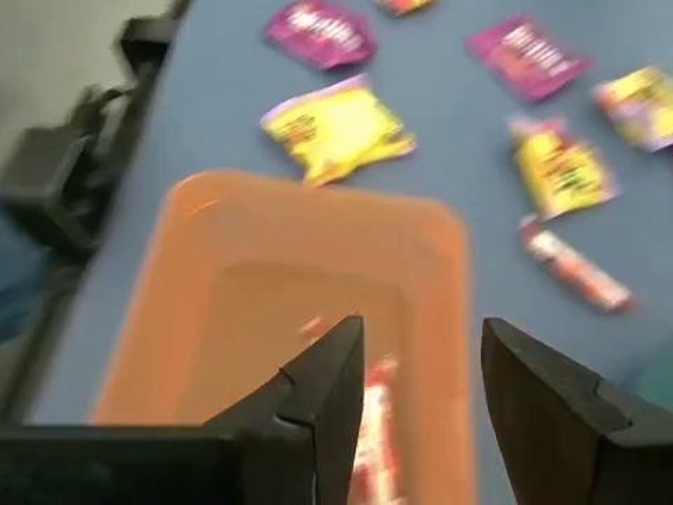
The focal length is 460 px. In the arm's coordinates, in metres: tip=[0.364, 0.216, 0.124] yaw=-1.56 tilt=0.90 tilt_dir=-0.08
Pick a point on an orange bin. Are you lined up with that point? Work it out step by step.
Orange bin: at (274, 253)
Where the gripper would land, going straight down: (381, 422)
Offset right in the image ≈ -0.059 m
Offset up in the image ≈ 0.084 m
Image right, in the arm's axes = (cos(yaw), sin(yaw)) = (cos(-1.56), sin(-1.56)) = (0.011, -1.000)
Image up, in the arm's axes = (-sin(yaw), cos(yaw)) = (1.000, 0.011)
Move = offset right · image right + offset up · image up = -0.059 · (0.011, -1.000) + 0.084 · (1.000, 0.011) = (0.083, 0.060) m
Target = tip + move = (0.364, 0.216) + (0.083, 0.060) = (0.447, 0.276) m
Distance to move = √(0.083² + 0.060²) = 0.102 m
Lined up (within 0.02 m)? 0.102 ≥ 0.02, so no
